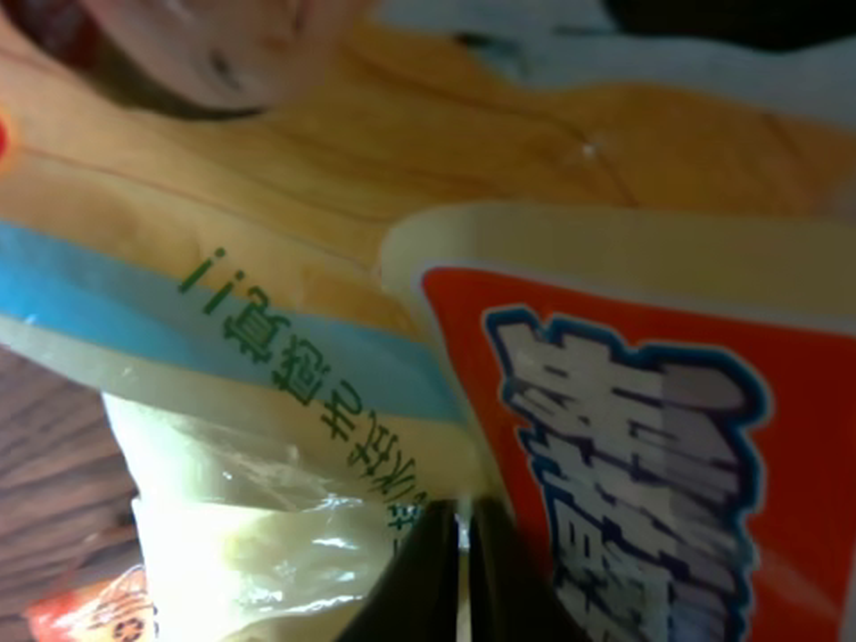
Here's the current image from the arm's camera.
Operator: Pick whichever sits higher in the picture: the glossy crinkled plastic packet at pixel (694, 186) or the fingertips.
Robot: The glossy crinkled plastic packet at pixel (694, 186) is higher in the picture.
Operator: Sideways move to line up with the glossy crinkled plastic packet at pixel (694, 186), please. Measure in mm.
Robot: Looks like 37 millimeters right.
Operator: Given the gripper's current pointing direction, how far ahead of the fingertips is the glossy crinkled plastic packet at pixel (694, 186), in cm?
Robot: 2.0 centimeters.
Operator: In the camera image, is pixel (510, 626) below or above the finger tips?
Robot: In the camera image, pixel (510, 626) is below the finger tips.
